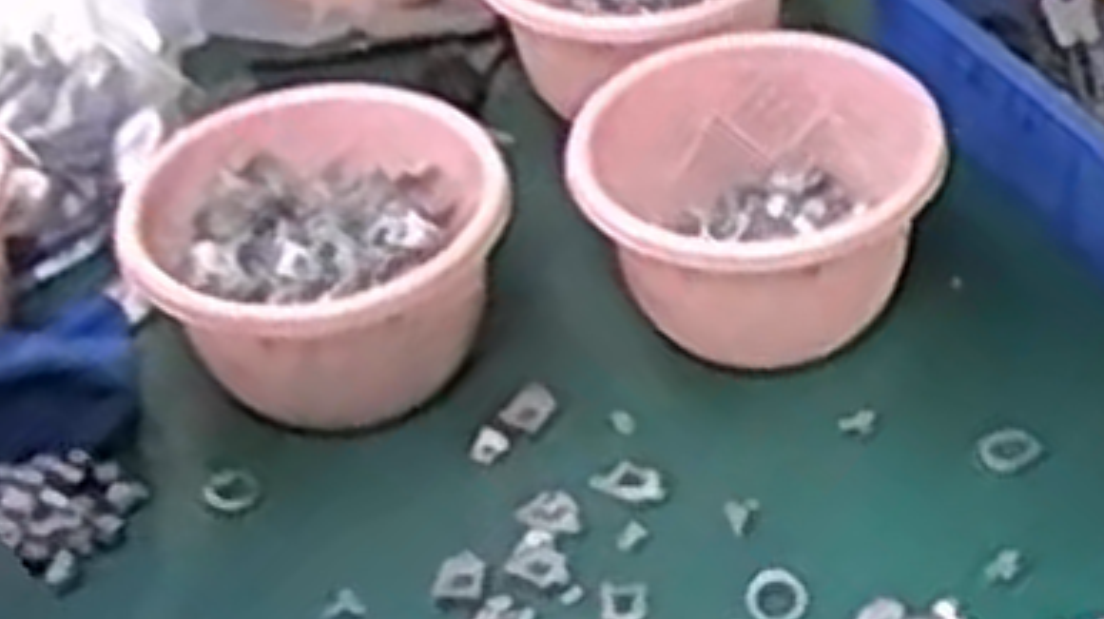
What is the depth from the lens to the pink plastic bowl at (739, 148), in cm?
92.3
